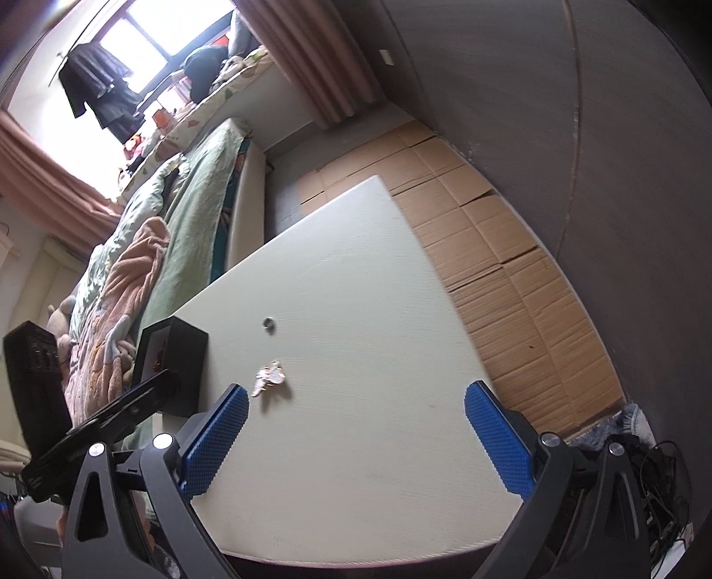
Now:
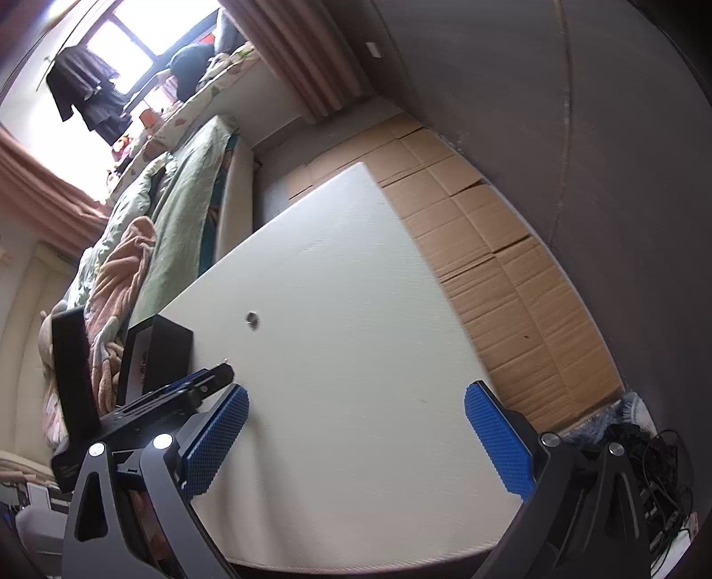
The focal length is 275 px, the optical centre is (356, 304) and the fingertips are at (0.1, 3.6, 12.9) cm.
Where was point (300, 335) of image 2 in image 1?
[316, 342]
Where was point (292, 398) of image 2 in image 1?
[305, 401]
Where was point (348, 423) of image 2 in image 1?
[358, 425]
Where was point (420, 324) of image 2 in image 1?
[430, 333]
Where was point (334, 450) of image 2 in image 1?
[343, 450]
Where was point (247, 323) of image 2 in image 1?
[264, 328]
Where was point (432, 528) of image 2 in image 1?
[436, 526]
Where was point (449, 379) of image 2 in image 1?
[453, 384]
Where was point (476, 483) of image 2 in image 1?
[478, 484]
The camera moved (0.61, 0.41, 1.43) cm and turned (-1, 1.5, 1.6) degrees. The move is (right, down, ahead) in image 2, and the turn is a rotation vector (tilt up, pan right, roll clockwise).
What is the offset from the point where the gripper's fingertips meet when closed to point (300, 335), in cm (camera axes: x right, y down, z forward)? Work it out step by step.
In image 1: (316, 342)
Lens distortion: small
Without the rotation = (316, 342) rotated by (1, -1.5, -1.6) degrees = (310, 338)
Disparity in x = 310 − 300 = 10 px
Pixels from centre = 310 − 356 = -46 px
Depth = (focal length × move right − pixels from centre × move ahead) / disparity = (275 × 0.61 − (-46) × 1.43) / 10 = (167.75 − (-65.78)) / 10 = 233.53 / 10 = 23.4 cm
Right of the camera = (x − centre x) × depth / focal length = (300 − 356) × 23.4 / 275 = -4.8 cm
Down from the camera = (y − centre y) × depth / focal length = (335 − 304) × 23.4 / 275 = 2.6 cm
From the fingertips = (right, down, depth) − fingertips = (-4.8, 2.6, 23.4) − (0.1, 3.6, 12.9) = (-4.9, -1.0, 10.5) cm
Would the fingertips close on that exact spot? no
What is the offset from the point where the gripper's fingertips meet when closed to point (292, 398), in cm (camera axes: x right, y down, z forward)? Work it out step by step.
In image 1: (305, 401)
Lens distortion: too large to triangulate
Estimated depth ≈ 20.6 cm
Right of the camera ≈ -5.1 cm
Down from the camera ≈ 7.5 cm
From the fingertips = (right, down, depth) − fingertips = (-5.1, 7.5, 20.6) − (0.1, 3.6, 12.9) = (-5.2, 3.9, 7.7) cm
Would the fingertips close on that exact spot? no
